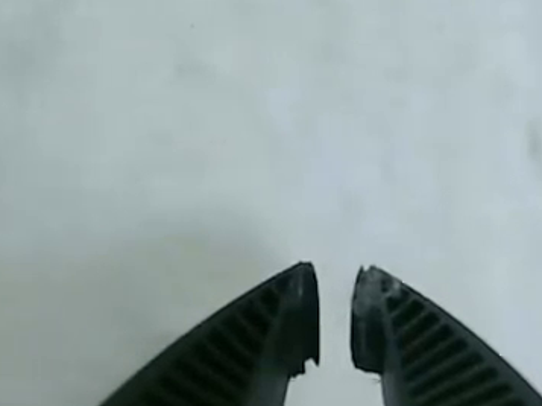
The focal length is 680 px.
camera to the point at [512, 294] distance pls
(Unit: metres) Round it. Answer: 0.18 m.
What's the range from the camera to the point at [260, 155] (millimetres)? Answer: 176 mm.
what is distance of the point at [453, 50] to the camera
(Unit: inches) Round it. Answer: 7 in.
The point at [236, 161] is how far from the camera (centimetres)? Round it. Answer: 18 cm.
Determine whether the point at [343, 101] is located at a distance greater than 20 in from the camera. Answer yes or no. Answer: No.
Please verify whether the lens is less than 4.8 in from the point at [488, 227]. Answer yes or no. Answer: No.
